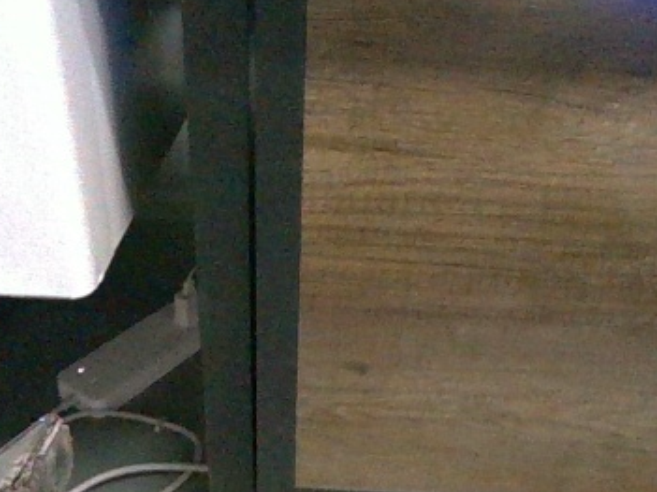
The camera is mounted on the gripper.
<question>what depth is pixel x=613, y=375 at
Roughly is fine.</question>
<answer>around 0.52 metres</answer>
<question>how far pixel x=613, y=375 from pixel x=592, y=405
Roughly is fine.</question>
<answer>around 0.03 metres</answer>
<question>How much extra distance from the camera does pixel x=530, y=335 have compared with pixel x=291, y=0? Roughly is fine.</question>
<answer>around 0.10 metres</answer>
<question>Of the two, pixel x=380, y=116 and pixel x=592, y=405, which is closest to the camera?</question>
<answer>pixel x=380, y=116</answer>
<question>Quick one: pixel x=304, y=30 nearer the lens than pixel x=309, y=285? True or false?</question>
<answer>true</answer>
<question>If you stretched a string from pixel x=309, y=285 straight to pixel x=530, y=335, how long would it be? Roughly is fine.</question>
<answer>around 0.15 metres</answer>
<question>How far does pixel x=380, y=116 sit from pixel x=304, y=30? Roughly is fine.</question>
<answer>around 0.06 metres</answer>
